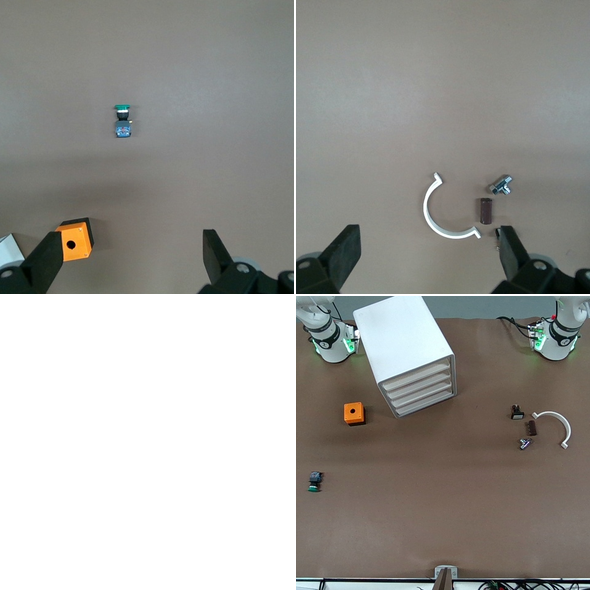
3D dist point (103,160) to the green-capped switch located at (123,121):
11.6 centimeters.
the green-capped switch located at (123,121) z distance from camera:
58.4 centimeters.
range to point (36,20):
57.8 centimeters.
